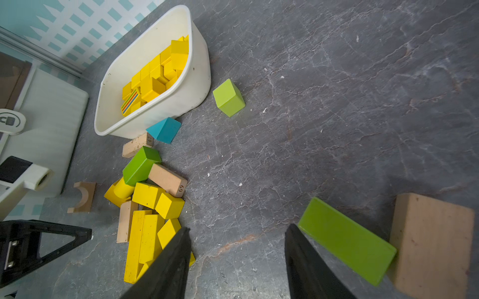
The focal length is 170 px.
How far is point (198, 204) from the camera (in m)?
0.236
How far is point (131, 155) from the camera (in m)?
0.334
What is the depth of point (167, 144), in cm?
30.2
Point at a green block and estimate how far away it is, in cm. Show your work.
Location: (356, 246)
Endpoints: (335, 256), (356, 223)
Span in the image = √((356 − 335)² + (256 − 223)²) = 39 px
Actual span ≈ 2.8 cm
Distance from the camera = focal length × actual span ÷ span in the image = 170 × 2.8 ÷ 39 = 12.2 cm
